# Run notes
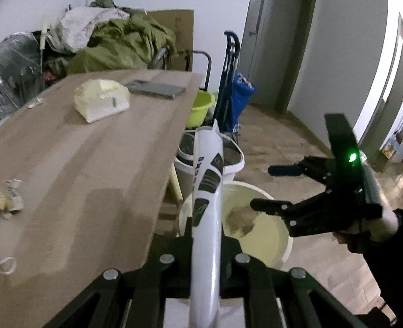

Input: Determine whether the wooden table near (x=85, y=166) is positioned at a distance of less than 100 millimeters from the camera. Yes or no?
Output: no
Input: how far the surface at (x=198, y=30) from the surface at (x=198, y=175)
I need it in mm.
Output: 1978 millimeters
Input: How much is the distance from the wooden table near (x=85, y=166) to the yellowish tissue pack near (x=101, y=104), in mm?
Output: 127 millimeters
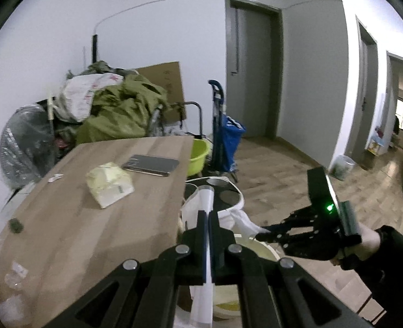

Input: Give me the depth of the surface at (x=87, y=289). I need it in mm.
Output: 162 millimeters
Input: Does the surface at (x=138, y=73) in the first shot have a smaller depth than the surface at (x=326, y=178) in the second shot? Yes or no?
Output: no
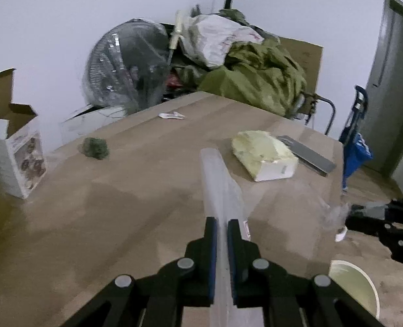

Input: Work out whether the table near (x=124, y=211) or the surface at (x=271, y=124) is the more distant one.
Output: the surface at (x=271, y=124)
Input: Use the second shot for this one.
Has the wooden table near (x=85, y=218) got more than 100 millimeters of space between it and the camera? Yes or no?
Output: yes
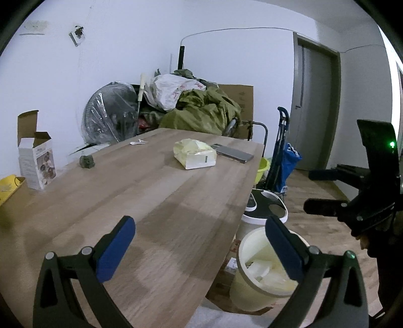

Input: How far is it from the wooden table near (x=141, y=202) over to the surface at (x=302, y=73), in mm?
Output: 2662 millimeters
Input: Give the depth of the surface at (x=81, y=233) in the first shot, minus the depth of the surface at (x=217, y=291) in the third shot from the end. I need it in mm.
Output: -198 millimeters
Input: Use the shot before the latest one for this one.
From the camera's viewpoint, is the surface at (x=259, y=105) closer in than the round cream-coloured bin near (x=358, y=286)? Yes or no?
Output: no
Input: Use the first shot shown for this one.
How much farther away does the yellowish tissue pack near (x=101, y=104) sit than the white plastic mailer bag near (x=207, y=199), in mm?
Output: 184 millimeters
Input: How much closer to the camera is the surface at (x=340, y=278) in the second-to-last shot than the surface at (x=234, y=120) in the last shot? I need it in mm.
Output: 566 millimeters
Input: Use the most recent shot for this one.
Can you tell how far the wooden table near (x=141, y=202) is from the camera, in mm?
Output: 284 millimeters
